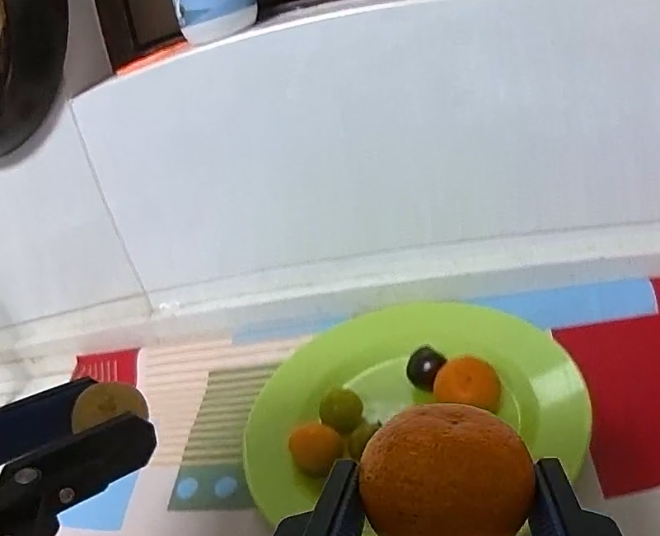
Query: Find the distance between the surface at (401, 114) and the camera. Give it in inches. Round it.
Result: 13 in
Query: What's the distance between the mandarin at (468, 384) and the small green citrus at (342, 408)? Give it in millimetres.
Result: 81 mm
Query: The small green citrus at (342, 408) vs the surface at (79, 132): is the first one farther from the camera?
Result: No
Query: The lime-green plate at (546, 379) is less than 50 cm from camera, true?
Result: Yes
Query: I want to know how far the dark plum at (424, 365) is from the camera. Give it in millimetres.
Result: 322 mm
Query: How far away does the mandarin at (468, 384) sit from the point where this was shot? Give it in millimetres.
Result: 284 mm
